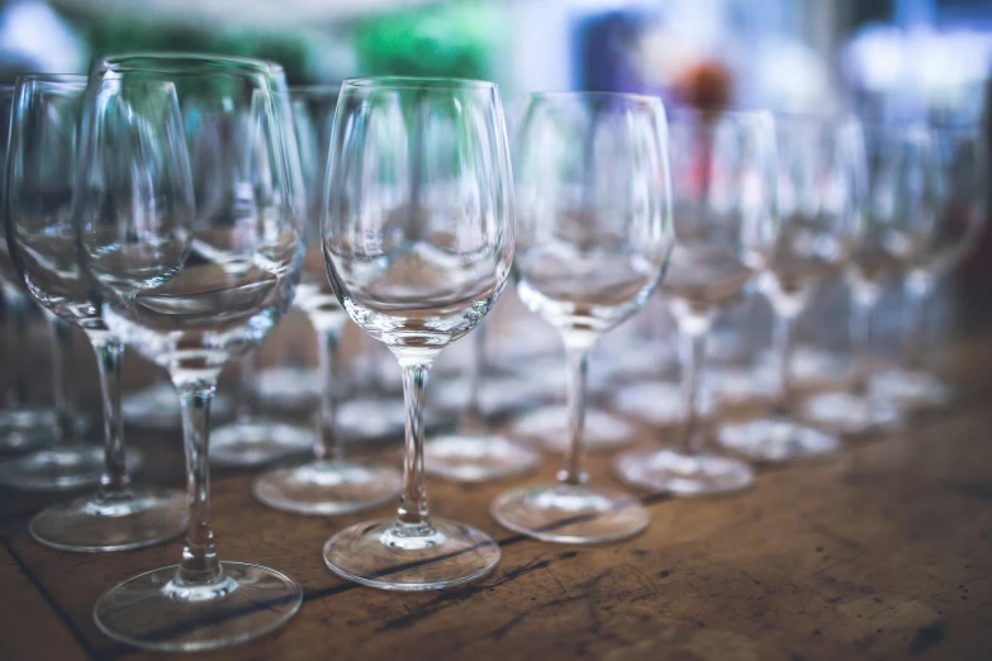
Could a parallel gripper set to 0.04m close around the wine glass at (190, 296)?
Nope

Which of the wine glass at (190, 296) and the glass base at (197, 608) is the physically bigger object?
The wine glass

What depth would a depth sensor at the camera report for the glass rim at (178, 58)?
0.484m

